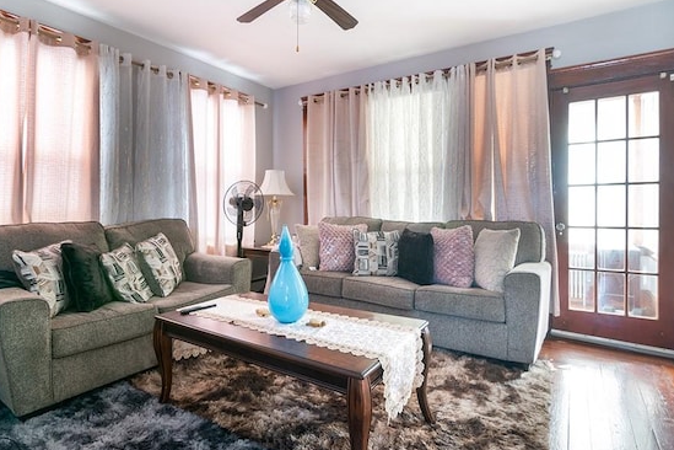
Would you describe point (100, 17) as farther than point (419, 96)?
No

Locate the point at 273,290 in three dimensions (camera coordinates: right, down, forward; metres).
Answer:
(-0.30, 0.31, 1.79)

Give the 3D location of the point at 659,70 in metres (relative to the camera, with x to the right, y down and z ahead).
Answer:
(2.32, -1.11, 2.87)

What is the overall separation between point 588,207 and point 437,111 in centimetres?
148

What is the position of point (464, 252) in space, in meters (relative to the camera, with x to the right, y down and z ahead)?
(0.95, 0.21, 2.92)

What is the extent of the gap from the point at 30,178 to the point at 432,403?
9.60ft

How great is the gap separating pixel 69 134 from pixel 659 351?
460 centimetres

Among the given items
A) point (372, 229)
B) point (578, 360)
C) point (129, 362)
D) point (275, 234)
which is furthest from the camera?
point (275, 234)

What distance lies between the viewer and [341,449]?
162 centimetres

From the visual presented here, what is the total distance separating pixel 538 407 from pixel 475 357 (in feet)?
2.17

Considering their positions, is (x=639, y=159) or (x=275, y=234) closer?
(x=639, y=159)

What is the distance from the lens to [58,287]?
2.10m

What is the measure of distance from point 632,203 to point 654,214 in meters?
0.15

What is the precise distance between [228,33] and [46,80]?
1.43 metres

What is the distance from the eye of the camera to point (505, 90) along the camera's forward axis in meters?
3.34

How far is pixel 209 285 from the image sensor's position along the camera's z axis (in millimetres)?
2883

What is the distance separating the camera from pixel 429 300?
2736mm

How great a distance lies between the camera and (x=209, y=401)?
2.01m

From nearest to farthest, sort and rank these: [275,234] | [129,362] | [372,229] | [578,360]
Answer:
[129,362] < [578,360] < [372,229] < [275,234]

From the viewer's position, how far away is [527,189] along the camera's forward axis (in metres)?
3.23

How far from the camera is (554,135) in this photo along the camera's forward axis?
3242 millimetres

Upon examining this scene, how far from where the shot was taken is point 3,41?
239 cm

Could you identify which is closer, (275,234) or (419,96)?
(419,96)
